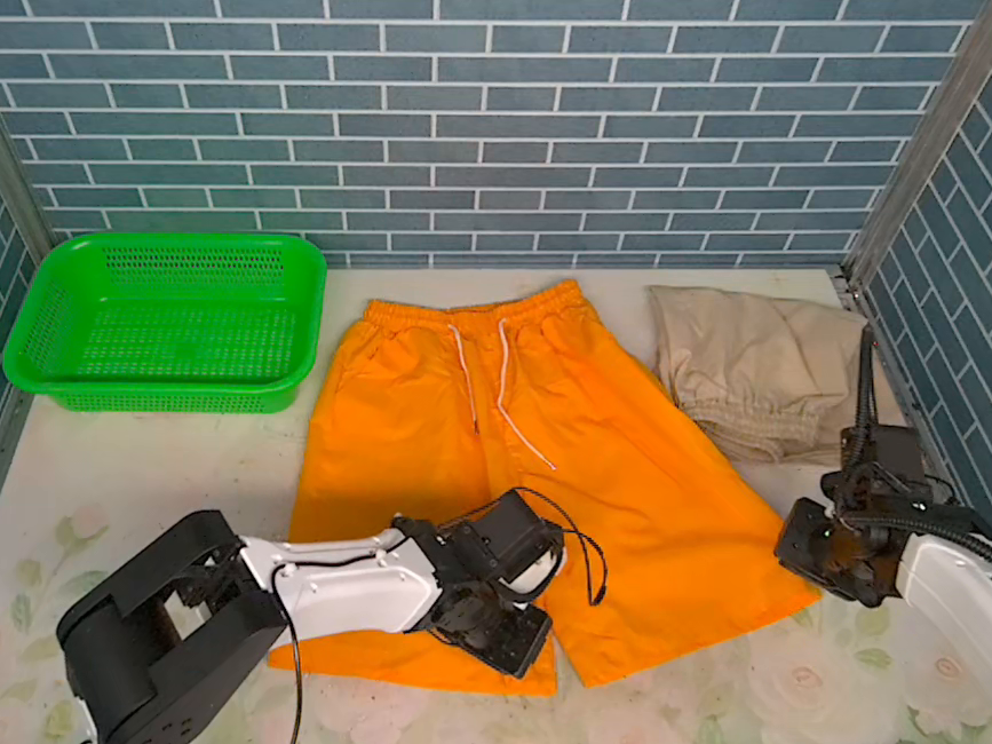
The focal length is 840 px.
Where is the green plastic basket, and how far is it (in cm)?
(125, 323), 118.2 cm
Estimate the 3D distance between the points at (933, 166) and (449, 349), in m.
0.687
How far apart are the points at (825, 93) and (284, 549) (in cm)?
90.3
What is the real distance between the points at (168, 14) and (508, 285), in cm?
58.1
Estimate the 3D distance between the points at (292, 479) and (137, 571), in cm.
51.8
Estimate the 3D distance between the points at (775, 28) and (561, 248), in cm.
41.2
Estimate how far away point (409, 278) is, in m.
1.243
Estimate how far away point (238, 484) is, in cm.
102.0
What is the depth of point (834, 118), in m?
1.089
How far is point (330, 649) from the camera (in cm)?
87.1
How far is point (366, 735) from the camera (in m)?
0.830
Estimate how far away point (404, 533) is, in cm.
65.6
